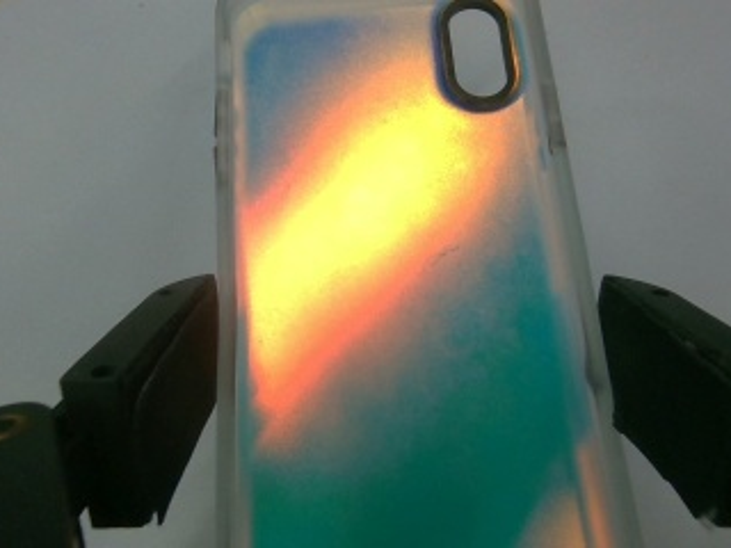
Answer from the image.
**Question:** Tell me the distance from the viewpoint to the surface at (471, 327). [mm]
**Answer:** 85mm

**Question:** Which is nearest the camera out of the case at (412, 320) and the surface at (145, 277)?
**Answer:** the case at (412, 320)

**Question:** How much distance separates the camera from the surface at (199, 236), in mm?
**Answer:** 148mm

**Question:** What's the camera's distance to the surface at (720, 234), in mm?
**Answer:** 144mm

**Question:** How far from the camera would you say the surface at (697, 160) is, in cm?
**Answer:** 15.1cm

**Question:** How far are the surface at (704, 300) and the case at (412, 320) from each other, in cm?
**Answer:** 10.1cm

